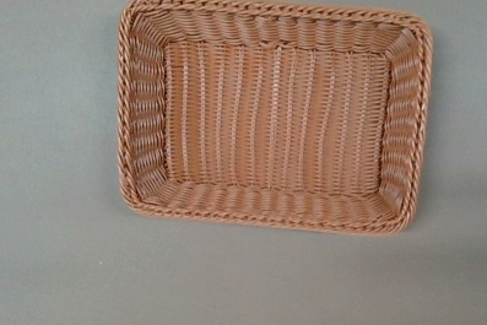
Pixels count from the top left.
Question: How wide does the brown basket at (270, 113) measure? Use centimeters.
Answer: 24

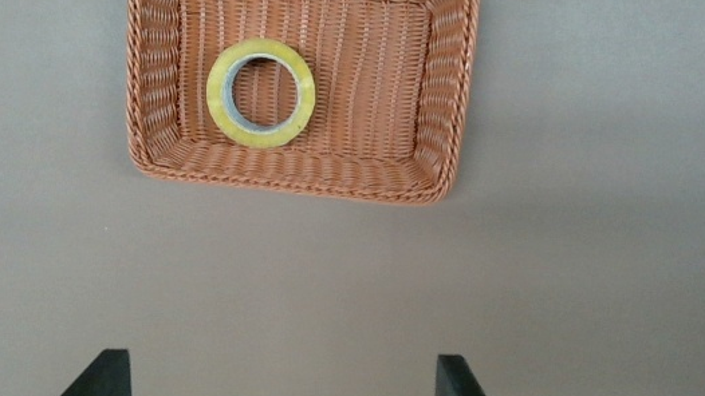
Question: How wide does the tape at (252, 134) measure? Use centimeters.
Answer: 11

